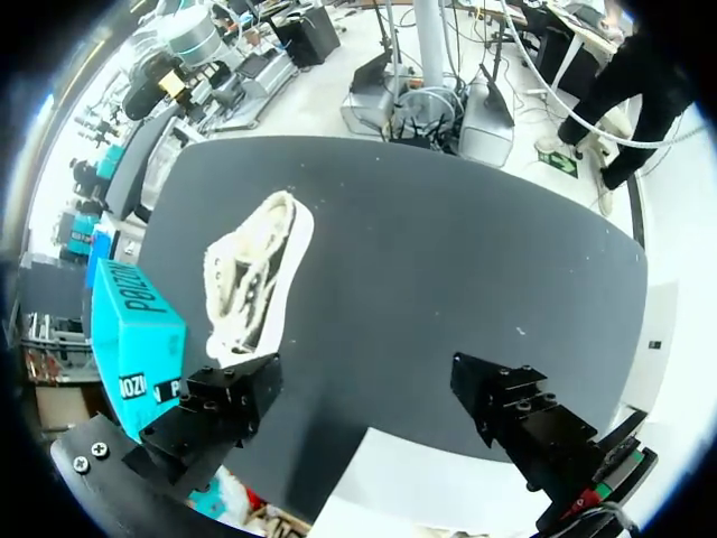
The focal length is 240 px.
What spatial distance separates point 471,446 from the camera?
0.730ft

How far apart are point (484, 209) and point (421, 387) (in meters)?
0.24

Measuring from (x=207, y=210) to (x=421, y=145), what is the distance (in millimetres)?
949

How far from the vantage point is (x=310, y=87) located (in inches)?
55.85

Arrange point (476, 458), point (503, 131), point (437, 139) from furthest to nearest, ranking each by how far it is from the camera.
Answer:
point (437, 139) > point (503, 131) > point (476, 458)

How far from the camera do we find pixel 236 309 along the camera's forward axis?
235 millimetres

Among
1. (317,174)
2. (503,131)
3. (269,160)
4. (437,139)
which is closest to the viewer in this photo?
(317,174)

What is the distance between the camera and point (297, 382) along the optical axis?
294 millimetres

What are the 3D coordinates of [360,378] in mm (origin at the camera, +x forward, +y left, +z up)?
(275, 5, -128)

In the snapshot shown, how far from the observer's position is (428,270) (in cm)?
27.6

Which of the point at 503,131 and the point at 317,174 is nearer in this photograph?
the point at 317,174

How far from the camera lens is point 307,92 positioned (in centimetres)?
141.6

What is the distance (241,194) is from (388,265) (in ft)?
0.99

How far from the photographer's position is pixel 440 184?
28.9 centimetres

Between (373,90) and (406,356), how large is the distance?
1136 mm

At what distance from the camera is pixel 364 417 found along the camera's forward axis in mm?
265

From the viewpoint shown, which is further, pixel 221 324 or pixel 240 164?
pixel 240 164

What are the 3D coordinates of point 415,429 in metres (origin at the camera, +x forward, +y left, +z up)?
(0.246, -0.063, -0.193)

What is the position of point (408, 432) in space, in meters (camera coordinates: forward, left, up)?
(0.248, -0.055, -0.197)

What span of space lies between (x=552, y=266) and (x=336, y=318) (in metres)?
0.29

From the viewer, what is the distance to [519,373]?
70 millimetres

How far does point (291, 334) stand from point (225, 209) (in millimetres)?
275

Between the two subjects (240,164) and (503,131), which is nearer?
(240,164)
